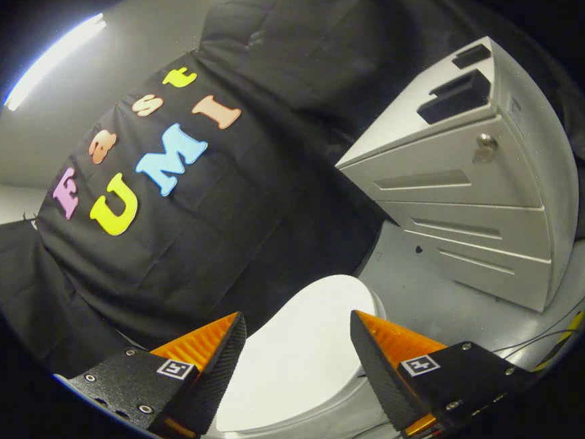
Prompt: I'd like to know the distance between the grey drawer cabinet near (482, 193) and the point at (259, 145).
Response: approximately 110.9 cm

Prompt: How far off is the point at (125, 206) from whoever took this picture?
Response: approximately 92.6 cm

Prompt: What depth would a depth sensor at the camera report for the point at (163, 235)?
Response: approximately 96.5 cm

